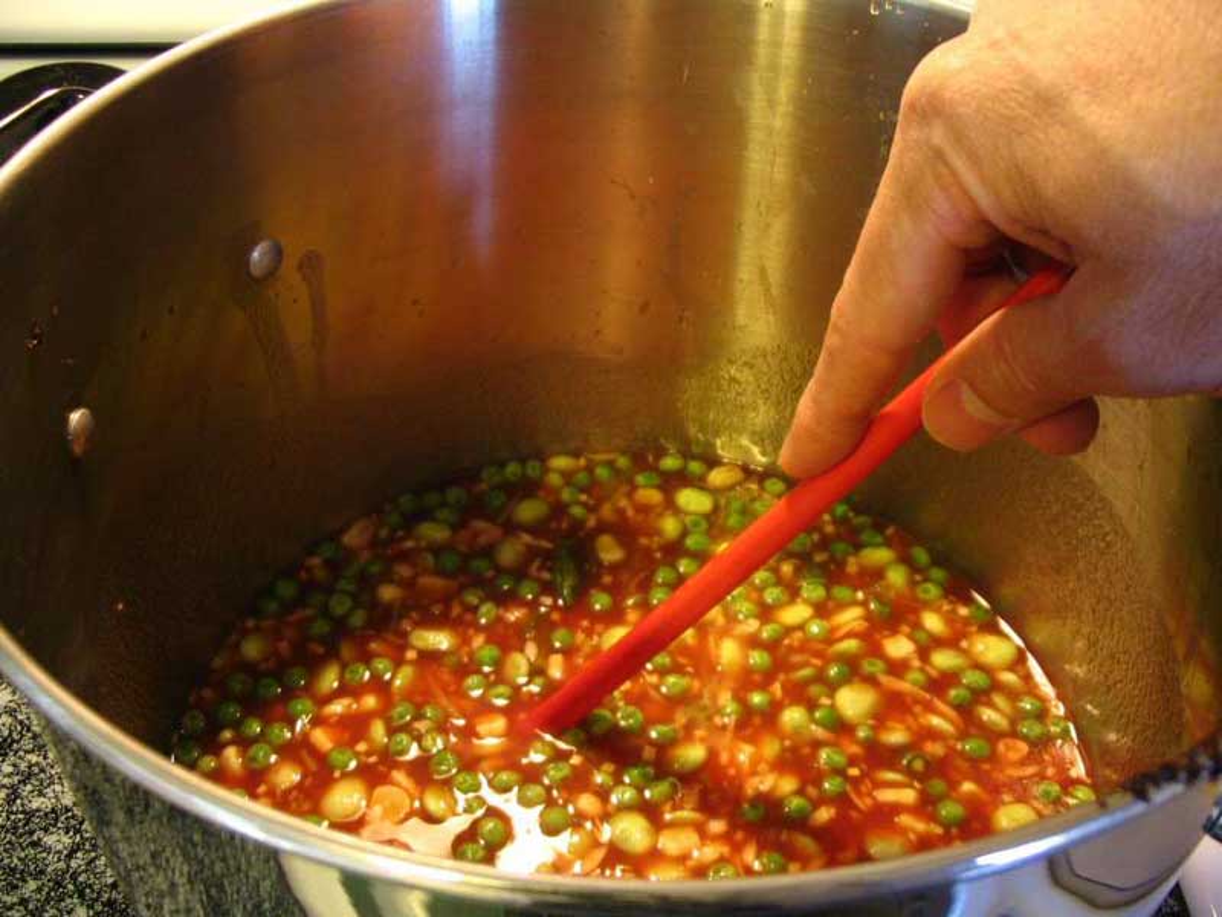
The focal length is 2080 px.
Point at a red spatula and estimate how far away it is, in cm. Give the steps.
Location: (753, 547)
Edge pixels: (543, 731), (1065, 272)
Apparent span = sqrt((1065 - 543)**2 + (731 - 272)**2) = 695 px
Actual span ~ 17.0 cm
Distance = focal length * actual span / apparent span = 2080 * 17.0 / 695 = 50.9 cm
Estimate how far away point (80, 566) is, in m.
0.51
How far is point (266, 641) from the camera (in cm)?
60.1
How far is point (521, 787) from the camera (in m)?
0.55
